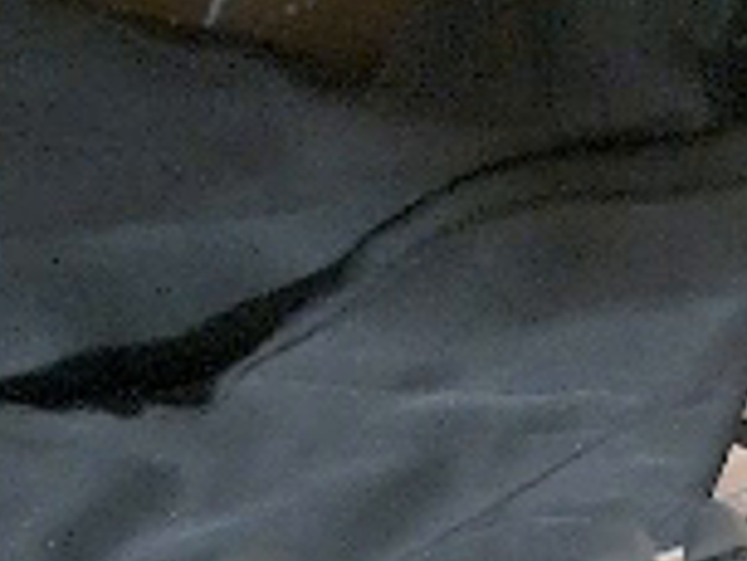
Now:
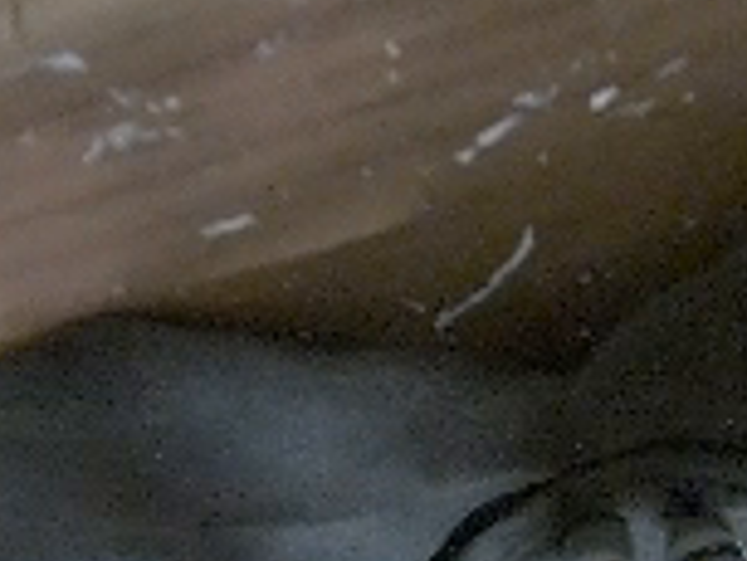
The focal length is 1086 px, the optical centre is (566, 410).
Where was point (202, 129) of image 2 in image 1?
out of view
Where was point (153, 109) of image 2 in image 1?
out of view
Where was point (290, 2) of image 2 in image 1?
out of view
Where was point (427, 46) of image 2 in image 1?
out of view
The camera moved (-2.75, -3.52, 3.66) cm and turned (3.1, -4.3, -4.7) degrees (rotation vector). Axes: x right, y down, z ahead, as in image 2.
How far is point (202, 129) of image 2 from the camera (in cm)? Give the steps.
Match in image 1: out of view, so can't triangulate
Depth by eye ≈ 10.1 cm
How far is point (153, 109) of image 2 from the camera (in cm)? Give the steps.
Match in image 1: out of view, so can't triangulate
Depth by eye ≈ 9.7 cm
